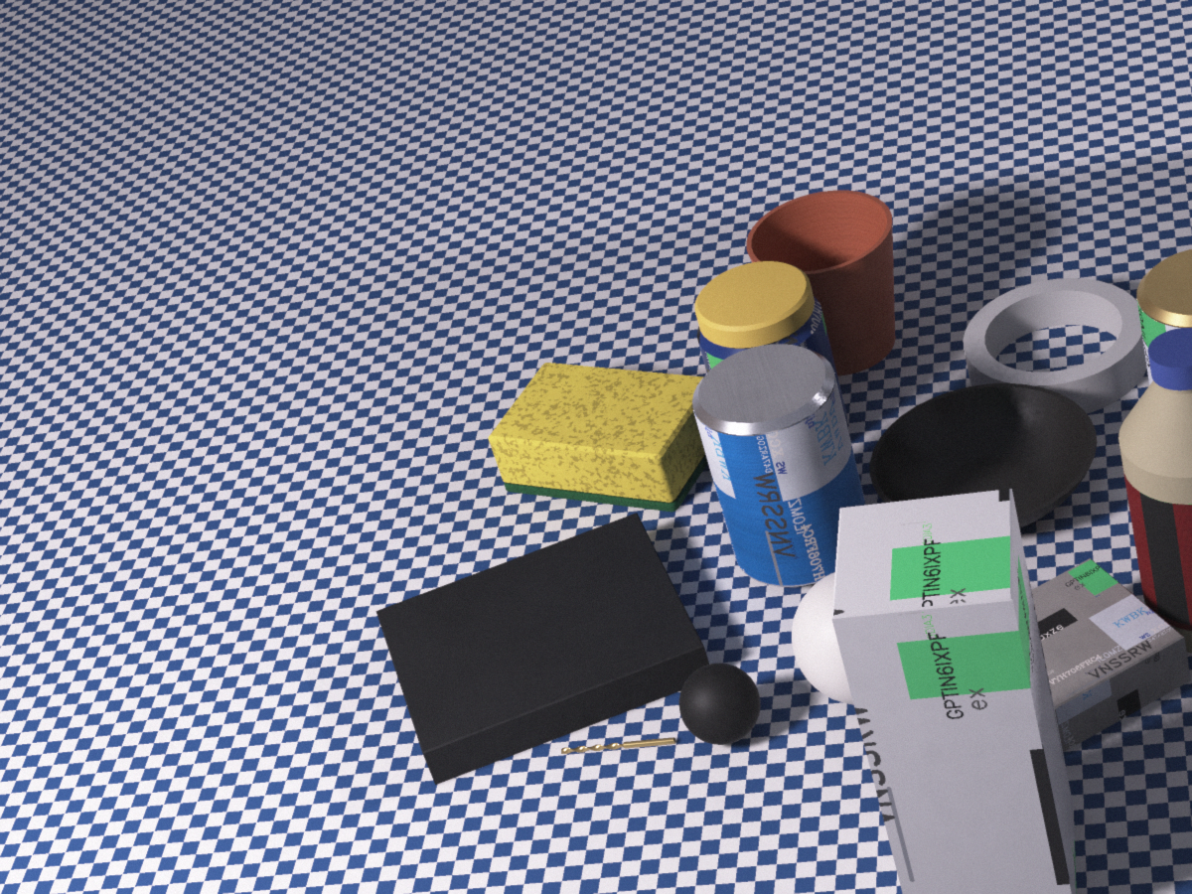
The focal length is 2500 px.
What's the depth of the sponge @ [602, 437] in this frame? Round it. 1.4 m
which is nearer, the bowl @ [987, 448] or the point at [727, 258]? the bowl @ [987, 448]
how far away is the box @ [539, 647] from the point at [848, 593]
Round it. 0.3 m
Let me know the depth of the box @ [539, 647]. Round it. 1.3 m
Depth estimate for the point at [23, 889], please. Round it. 1.3 m
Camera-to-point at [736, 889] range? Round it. 1.2 m
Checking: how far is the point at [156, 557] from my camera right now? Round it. 1.5 m
